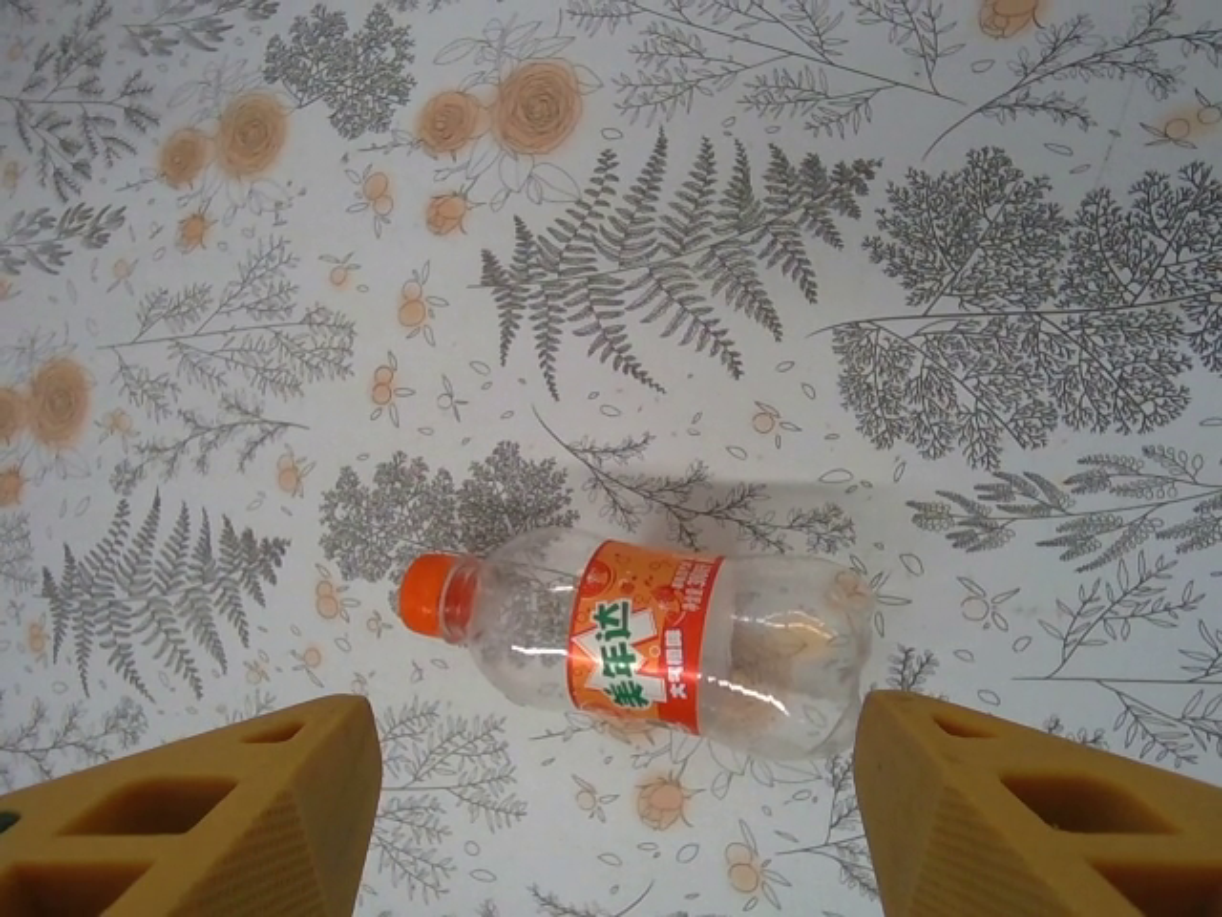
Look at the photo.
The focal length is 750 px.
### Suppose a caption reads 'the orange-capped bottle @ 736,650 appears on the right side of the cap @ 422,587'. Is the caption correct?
yes

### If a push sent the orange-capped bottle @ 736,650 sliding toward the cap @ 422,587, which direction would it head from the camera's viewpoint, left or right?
left

